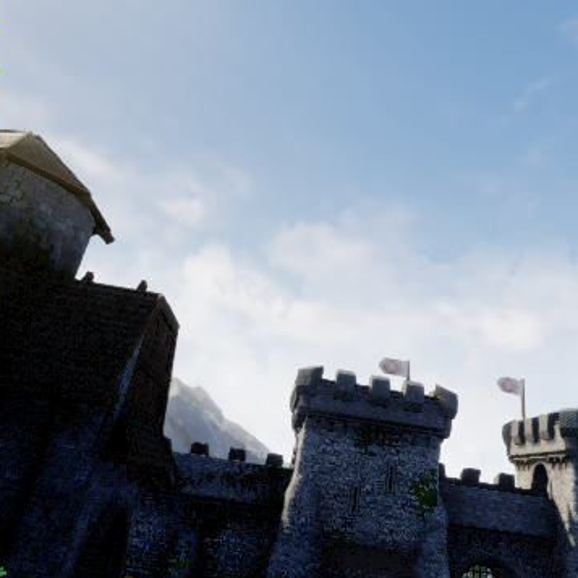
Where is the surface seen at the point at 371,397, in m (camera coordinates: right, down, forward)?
(6.15, 7.62, 37.19)

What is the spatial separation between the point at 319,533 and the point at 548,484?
737 inches

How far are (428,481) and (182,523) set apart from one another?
17.2 metres

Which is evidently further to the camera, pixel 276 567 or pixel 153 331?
pixel 276 567

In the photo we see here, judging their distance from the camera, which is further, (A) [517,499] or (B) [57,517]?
(A) [517,499]

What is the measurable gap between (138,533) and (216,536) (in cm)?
515

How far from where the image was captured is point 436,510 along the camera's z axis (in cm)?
3586

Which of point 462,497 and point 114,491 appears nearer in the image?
point 114,491

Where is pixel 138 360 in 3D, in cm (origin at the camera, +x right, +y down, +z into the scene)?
(-365, 173, 1377)

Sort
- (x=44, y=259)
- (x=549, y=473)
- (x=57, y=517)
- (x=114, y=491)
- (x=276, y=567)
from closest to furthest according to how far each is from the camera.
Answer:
(x=57, y=517), (x=114, y=491), (x=44, y=259), (x=276, y=567), (x=549, y=473)

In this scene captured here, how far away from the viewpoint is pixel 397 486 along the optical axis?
36222mm

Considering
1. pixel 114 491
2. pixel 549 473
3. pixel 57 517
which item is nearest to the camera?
pixel 57 517

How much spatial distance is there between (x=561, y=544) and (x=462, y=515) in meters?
7.34

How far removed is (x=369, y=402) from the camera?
37233mm

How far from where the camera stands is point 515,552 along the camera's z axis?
38.0 meters

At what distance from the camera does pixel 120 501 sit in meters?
14.3

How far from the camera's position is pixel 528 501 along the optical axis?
3869 cm

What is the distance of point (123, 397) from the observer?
13177 mm

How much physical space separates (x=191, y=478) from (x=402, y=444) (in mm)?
14960

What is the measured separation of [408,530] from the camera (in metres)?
35.3

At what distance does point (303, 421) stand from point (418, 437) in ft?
27.3

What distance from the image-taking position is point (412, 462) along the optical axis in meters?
36.7

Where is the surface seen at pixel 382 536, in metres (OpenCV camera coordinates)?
(6.49, 16.22, 35.19)
